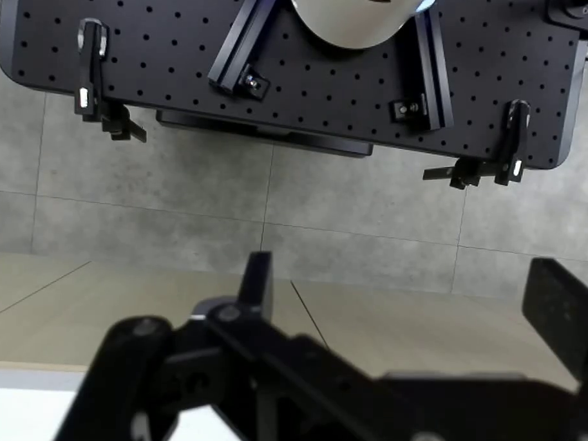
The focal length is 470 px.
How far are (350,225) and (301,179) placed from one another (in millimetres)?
203

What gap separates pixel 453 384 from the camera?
95 mm

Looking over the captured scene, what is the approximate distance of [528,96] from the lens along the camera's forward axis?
55.3 cm

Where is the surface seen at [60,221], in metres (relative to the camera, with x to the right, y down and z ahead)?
(-0.633, 0.004, 1.315)

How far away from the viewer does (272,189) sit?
1.379 meters

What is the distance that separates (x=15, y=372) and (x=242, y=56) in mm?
401

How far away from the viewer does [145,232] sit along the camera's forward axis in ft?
4.418

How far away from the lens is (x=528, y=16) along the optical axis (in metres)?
0.543

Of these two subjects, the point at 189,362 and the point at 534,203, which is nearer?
the point at 189,362

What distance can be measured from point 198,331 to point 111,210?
130.1 cm

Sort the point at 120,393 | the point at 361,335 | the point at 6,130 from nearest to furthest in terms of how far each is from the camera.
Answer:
the point at 120,393, the point at 361,335, the point at 6,130

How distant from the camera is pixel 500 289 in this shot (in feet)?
4.925

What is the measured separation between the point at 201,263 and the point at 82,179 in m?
0.394

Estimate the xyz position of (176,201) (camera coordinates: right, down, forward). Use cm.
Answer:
(-33.0, -5.5, 134.9)

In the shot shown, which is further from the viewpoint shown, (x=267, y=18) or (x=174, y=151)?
(x=174, y=151)

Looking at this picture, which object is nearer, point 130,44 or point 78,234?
point 130,44

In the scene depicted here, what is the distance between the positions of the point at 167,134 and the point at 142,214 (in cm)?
23.4

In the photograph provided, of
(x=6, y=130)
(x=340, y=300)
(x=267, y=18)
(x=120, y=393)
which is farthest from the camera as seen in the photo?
(x=6, y=130)

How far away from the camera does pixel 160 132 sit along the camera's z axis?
1.324 meters

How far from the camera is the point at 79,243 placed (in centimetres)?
132.7

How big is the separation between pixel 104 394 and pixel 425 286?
4.786 feet

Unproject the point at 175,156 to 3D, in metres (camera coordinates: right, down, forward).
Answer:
(-0.330, -0.178, 1.336)

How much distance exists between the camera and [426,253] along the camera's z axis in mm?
1458
